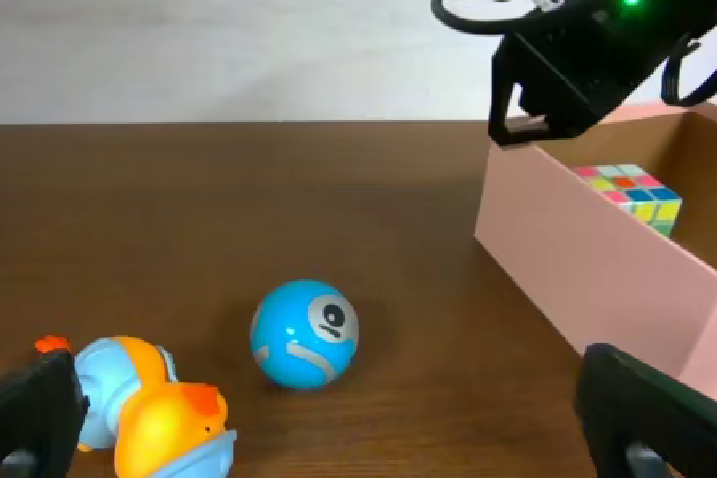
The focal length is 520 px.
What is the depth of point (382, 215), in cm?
44.7
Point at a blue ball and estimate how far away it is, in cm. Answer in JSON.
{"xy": [307, 320], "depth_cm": 26.1}
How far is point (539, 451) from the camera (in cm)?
26.0
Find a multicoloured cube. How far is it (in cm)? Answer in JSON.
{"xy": [624, 182], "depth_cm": 38.0}
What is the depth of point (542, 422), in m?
0.274
